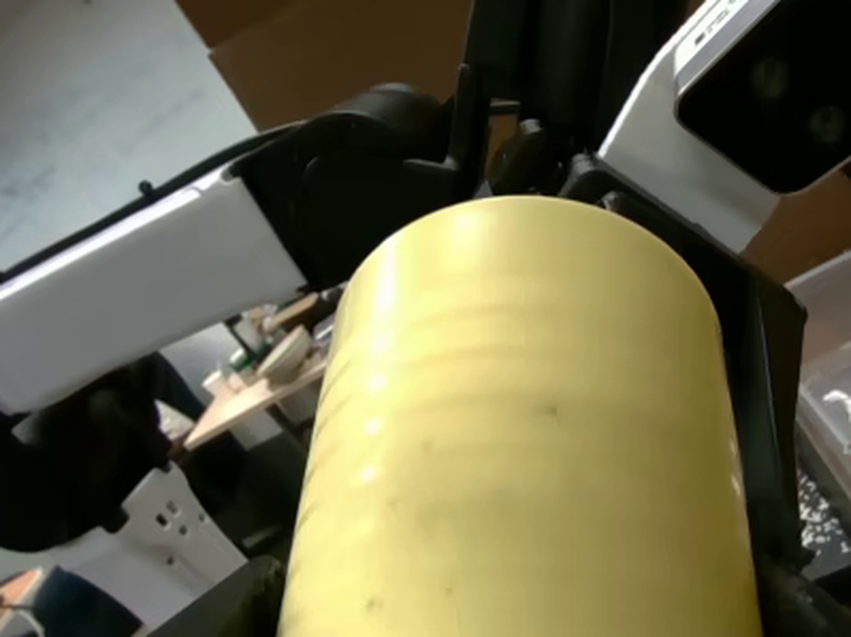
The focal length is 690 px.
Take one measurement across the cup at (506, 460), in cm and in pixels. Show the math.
Real size ≈ 5.7 cm
Opposite edges: (308, 460), (739, 460)
Size in the image = 739 - 308 = 431 px
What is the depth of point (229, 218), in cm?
26.1
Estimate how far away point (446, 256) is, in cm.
9.3
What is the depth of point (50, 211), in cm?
233.9
